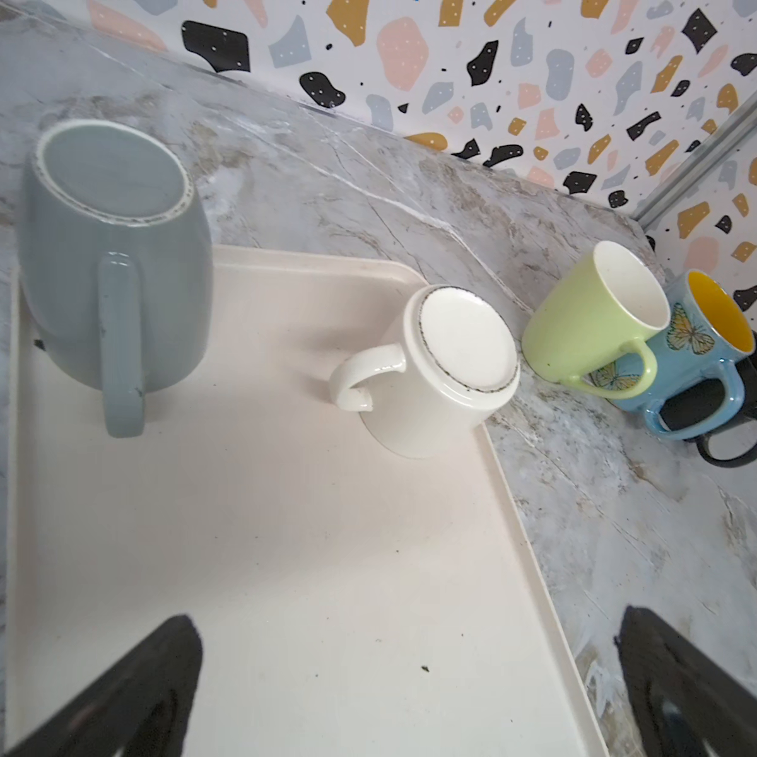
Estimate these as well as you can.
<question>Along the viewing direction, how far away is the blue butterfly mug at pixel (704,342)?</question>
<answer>Approximately 349 mm.</answer>
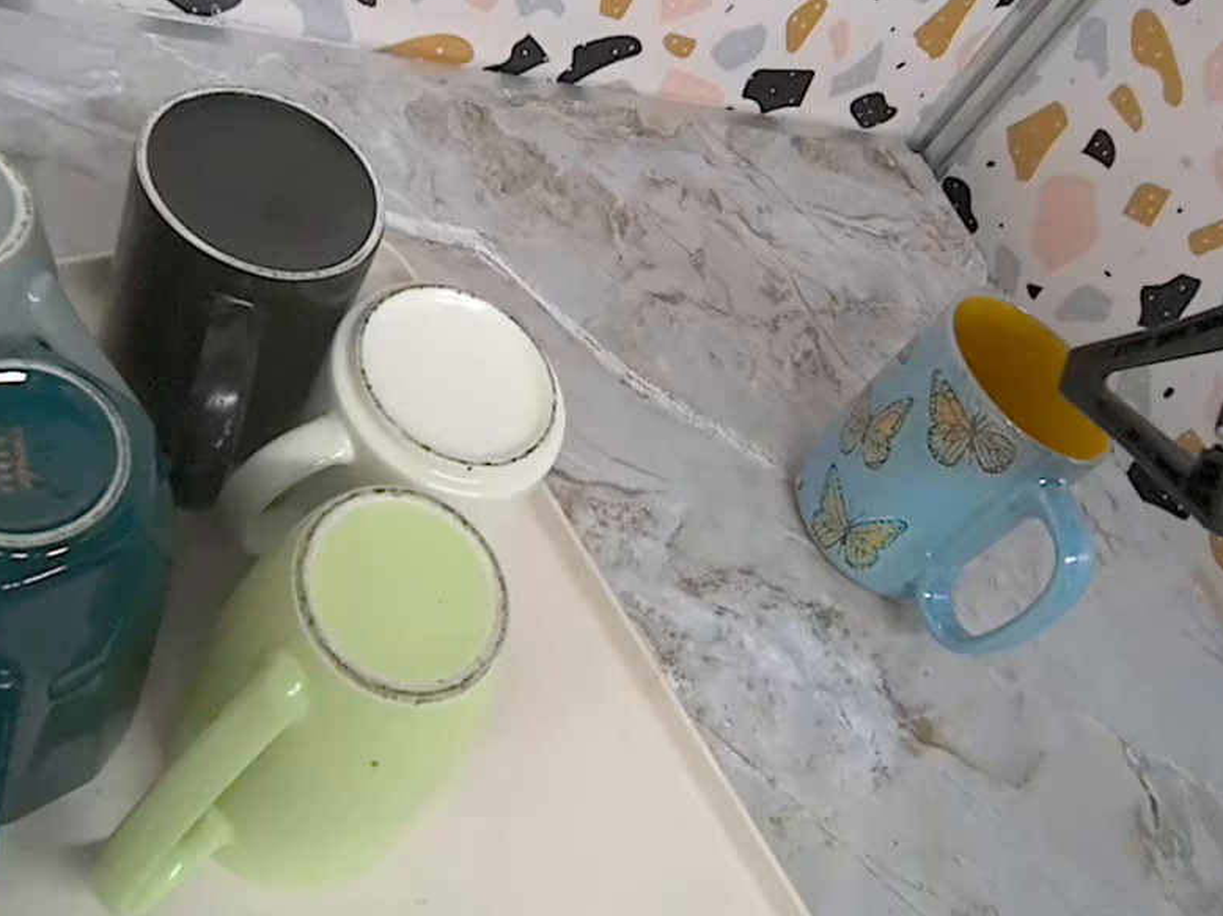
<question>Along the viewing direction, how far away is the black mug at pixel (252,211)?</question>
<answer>Approximately 321 mm.</answer>
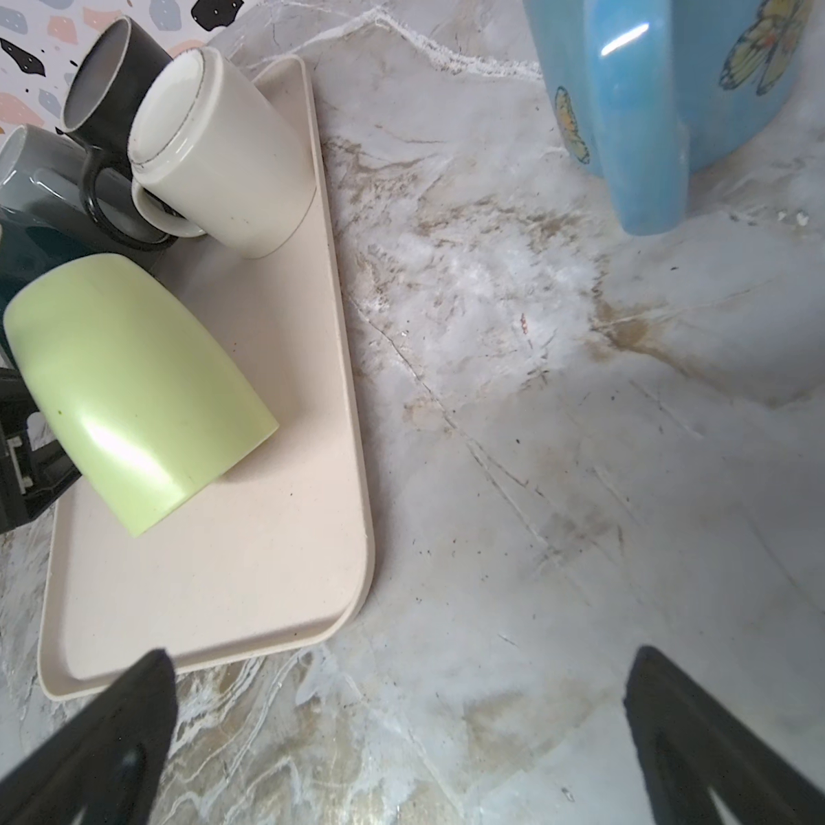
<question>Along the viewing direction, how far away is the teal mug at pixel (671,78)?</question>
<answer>Approximately 108 mm.</answer>
